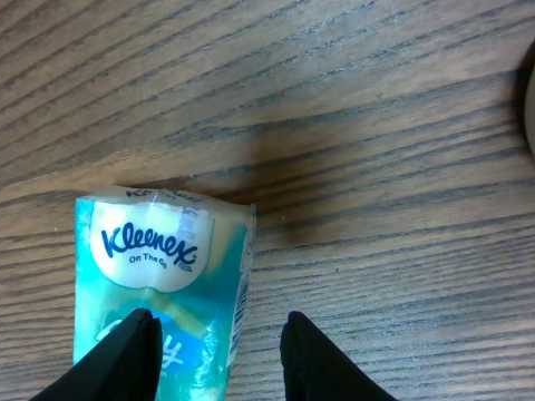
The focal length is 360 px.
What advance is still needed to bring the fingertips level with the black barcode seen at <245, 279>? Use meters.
0.018 m.

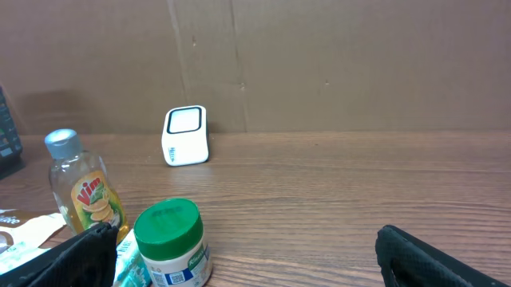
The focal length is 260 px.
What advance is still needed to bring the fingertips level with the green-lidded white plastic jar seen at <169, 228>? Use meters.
0.122 m.

